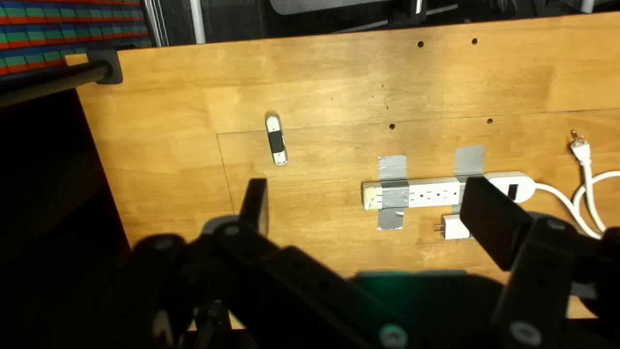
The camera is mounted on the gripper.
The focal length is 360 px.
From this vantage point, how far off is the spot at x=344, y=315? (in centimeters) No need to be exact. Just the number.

7

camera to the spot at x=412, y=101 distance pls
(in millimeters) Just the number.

579

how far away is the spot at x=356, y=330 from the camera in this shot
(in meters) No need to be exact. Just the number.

0.07

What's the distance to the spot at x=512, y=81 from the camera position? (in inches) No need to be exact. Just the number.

22

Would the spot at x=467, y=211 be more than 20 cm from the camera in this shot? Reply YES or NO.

NO

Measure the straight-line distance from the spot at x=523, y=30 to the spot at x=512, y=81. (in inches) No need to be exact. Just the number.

3

